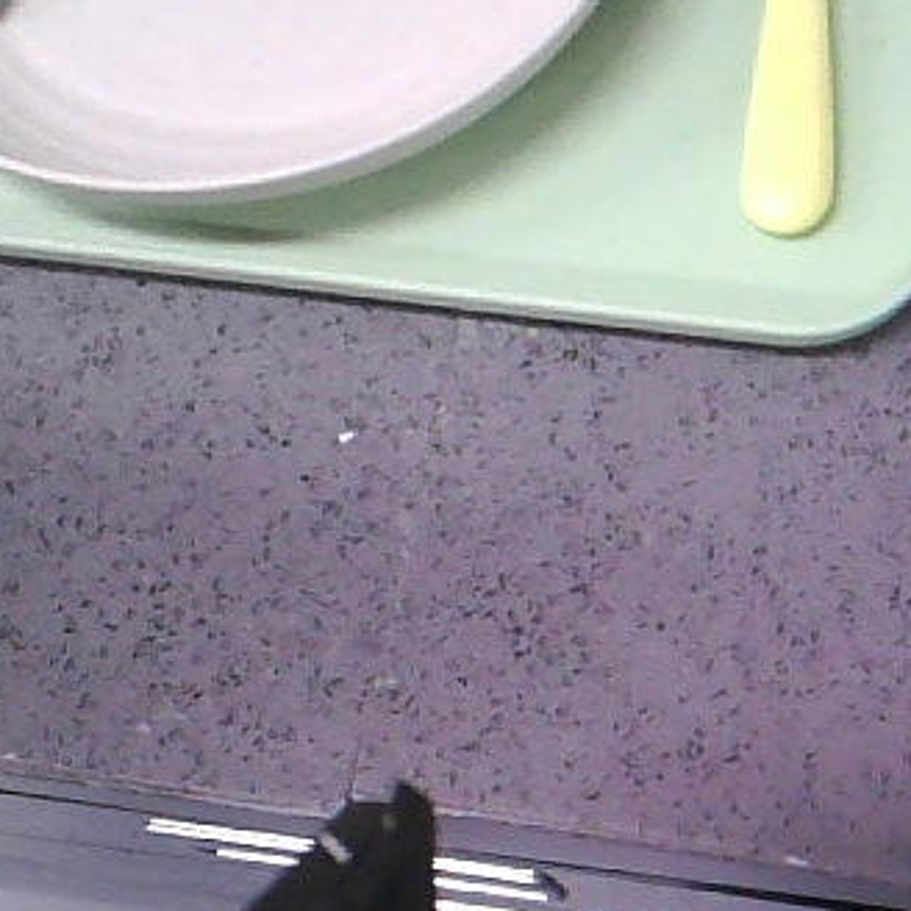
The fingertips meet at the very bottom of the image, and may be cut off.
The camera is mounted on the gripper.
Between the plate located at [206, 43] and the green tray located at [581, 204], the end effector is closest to the green tray.
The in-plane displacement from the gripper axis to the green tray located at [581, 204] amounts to 1.9 cm to the left and 2.5 cm up.
